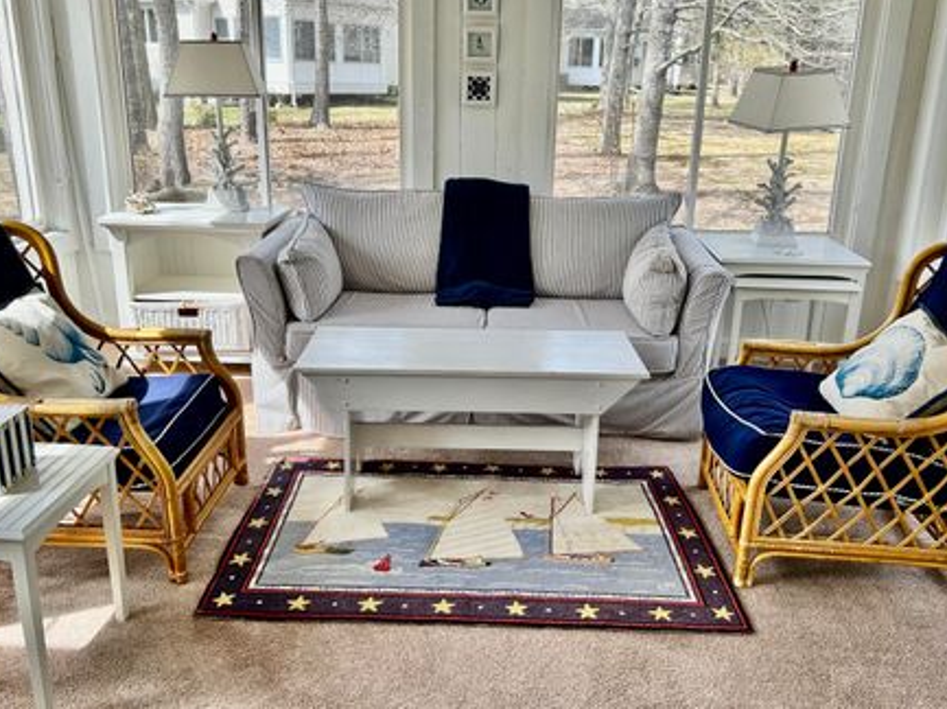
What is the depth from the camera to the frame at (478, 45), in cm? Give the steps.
Edges: (480, 26), (480, 61)
True size across the view ~ 15.8 cm
Size in pixels = 61 - 26 = 35 px
Focal length ~ 820 px
Depth = focal length * true size / size in pixels = 820 * 15.8 / 35 = 370.2 cm
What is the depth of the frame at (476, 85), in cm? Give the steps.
Edges: (478, 69), (478, 107)
True size across the view ~ 17.5 cm
Size in pixels = 107 - 69 = 38 px
Depth = focal length * true size / size in pixels = 820 * 17.5 / 38 = 377.6 cm
